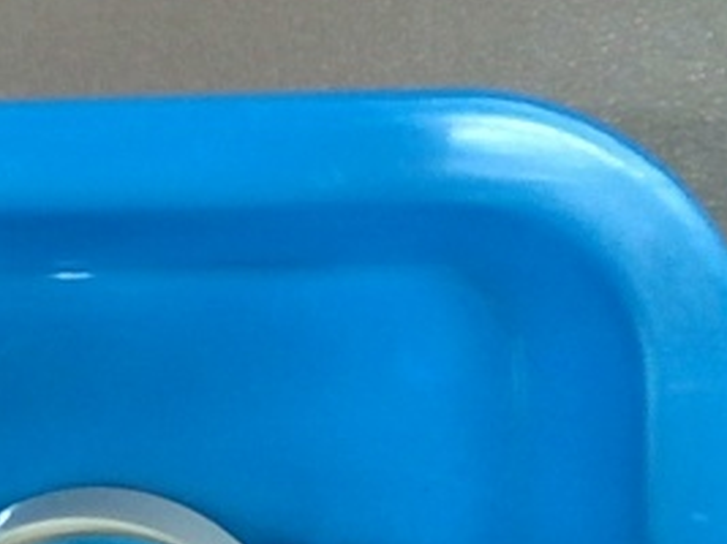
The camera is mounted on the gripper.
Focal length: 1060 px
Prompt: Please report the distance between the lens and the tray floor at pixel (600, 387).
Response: 14.5 cm

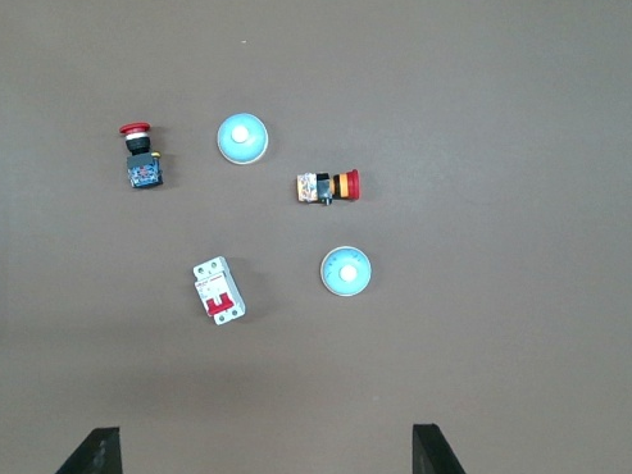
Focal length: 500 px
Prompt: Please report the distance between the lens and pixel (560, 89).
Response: 65.2 cm

